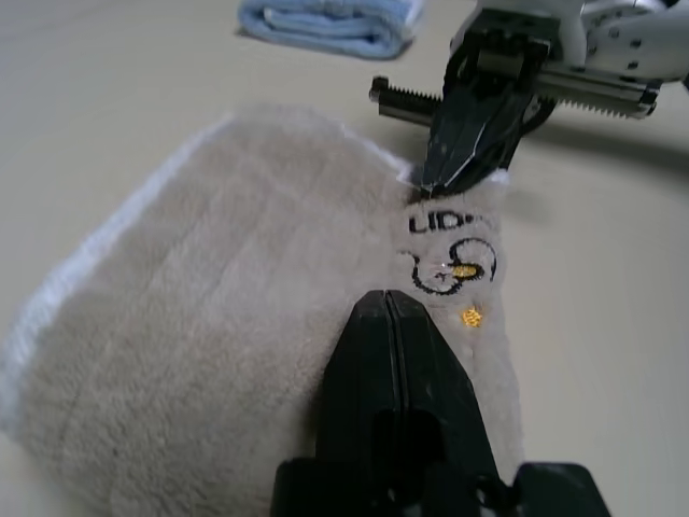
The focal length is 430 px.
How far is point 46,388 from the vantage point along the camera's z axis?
0.142m

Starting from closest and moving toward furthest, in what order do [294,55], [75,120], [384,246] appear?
[384,246] < [75,120] < [294,55]

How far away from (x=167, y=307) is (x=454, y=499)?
128mm

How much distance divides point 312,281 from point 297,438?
0.217 ft

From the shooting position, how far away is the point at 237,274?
177 mm

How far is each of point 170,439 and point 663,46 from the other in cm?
31.3

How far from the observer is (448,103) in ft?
0.648

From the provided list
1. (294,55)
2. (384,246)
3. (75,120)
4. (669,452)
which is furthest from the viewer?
(294,55)

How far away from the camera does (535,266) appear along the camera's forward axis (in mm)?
202

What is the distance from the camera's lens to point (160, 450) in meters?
0.128

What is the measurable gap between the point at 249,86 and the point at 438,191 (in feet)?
0.679

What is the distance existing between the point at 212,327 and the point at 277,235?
0.184 feet

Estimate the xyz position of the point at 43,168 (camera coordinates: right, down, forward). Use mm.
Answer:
(-163, -51, 228)

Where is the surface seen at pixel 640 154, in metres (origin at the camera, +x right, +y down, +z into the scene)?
(0.206, -0.075, 0.294)

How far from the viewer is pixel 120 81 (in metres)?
0.314

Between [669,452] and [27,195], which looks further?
[27,195]

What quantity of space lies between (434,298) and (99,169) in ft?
0.631

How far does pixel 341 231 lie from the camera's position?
0.201m

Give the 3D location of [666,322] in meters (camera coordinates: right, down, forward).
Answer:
(0.140, 0.026, 0.183)

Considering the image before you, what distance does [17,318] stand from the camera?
167 millimetres

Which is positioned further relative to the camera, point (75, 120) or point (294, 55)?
point (294, 55)

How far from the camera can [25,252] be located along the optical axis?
0.599ft
